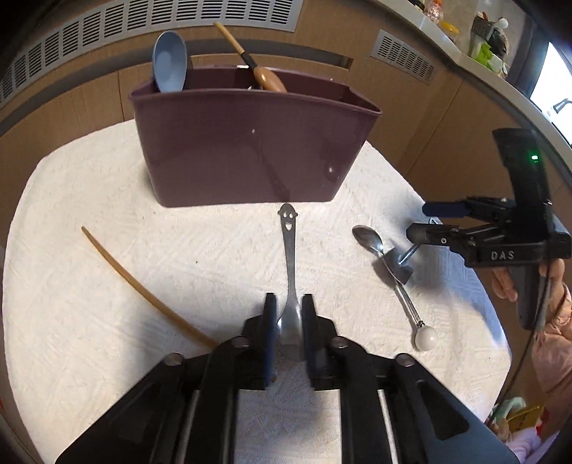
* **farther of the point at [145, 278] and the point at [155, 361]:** point at [145, 278]
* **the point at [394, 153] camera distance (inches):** 27.0
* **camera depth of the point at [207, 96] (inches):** 4.1
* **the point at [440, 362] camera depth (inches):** 5.5
